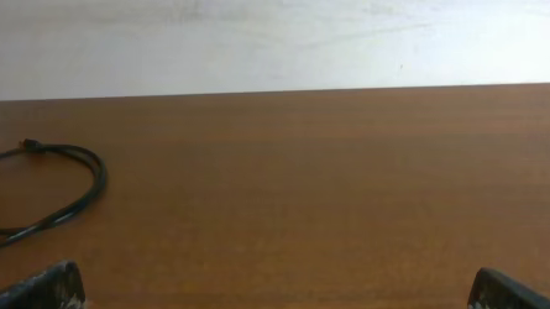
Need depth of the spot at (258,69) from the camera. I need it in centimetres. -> 61.5 cm
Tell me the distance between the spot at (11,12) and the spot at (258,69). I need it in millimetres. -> 375 mm
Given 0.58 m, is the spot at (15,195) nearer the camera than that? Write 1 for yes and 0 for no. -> 1
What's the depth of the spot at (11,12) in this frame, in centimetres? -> 59.4 cm
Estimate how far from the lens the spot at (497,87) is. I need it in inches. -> 23.3 in
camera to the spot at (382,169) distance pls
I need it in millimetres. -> 432 mm
